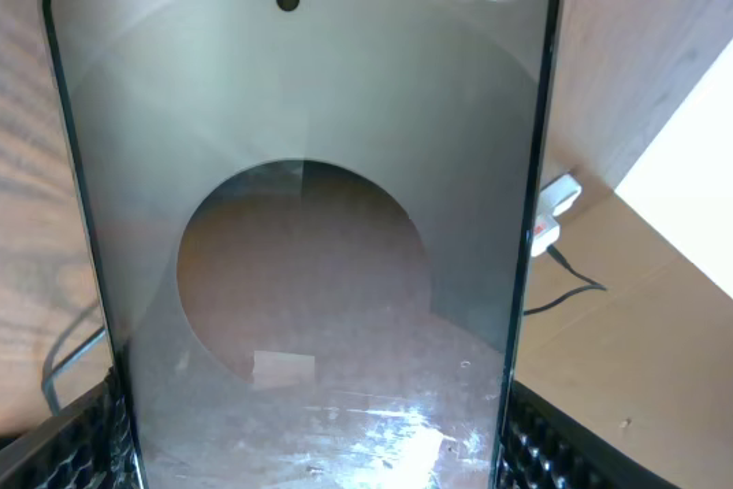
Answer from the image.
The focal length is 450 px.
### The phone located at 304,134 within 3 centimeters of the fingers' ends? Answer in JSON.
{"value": false}

